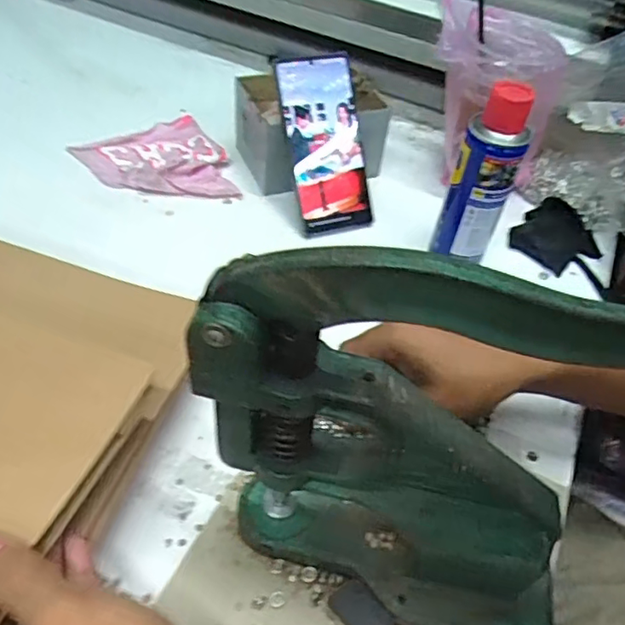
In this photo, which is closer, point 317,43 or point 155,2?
point 317,43

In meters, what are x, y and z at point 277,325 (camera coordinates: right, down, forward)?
(-0.014, 0.005, 0.234)

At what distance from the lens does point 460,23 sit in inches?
23.36

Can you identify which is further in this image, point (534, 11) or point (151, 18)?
point (151, 18)

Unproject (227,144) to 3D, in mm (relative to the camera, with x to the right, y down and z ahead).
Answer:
(-95, -188, 659)

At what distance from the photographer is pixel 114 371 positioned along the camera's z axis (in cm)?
32.2

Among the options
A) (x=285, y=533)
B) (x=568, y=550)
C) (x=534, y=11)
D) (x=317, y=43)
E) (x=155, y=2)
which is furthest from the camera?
(x=155, y=2)

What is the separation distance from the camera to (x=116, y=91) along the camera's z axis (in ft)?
2.439

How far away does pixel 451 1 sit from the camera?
579 millimetres

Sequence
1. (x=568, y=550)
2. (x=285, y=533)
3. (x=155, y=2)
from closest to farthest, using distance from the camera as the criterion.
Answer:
(x=285, y=533) → (x=568, y=550) → (x=155, y=2)

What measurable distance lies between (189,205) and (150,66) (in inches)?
11.47

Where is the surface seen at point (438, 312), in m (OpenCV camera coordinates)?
(0.046, 0.000, 0.214)

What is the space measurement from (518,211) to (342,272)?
1.563 ft

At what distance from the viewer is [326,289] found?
0.216 metres

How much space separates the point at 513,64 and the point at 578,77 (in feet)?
0.397

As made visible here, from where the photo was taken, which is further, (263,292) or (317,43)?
(317,43)

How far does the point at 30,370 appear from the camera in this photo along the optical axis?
1.051 ft

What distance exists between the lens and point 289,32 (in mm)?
771

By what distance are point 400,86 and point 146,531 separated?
616mm

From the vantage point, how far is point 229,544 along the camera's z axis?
36.9 centimetres

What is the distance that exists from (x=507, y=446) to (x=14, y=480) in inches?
12.94

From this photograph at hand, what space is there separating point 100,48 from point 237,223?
37.9cm

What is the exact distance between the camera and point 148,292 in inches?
17.10
